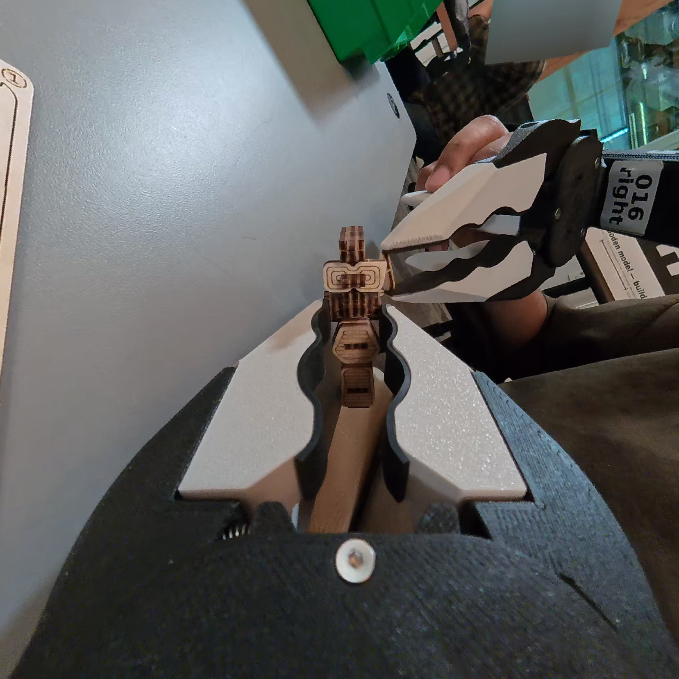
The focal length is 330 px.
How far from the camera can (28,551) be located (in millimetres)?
75

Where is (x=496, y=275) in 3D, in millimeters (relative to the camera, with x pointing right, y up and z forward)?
(86, 35, 174)

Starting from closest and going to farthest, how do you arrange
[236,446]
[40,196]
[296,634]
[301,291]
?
[296,634], [236,446], [40,196], [301,291]

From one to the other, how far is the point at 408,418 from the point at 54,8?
169 millimetres

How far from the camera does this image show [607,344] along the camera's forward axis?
13.11 inches

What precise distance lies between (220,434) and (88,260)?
67 millimetres

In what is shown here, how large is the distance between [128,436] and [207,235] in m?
0.08

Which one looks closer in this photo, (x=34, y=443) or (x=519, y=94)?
(x=34, y=443)

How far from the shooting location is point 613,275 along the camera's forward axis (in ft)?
1.85

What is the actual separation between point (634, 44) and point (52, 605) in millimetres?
6504

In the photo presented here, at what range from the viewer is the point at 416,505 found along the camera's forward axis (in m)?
0.07

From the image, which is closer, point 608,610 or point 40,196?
point 608,610

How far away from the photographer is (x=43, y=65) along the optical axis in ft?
0.34

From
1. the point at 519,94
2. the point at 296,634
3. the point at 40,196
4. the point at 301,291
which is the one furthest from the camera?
the point at 519,94

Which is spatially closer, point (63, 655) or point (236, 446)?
point (63, 655)

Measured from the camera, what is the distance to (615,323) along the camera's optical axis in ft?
1.10

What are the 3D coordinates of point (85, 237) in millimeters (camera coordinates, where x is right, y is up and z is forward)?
(-73, 29, 101)

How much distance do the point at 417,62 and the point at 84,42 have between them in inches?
76.83

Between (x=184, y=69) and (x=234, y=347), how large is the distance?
5.05 inches

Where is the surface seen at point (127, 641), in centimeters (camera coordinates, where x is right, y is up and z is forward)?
(-2.7, -3.9, 4.5)

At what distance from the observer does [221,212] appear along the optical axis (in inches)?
5.72

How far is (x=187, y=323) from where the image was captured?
11.9 cm

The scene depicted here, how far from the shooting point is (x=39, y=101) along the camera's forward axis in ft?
0.33
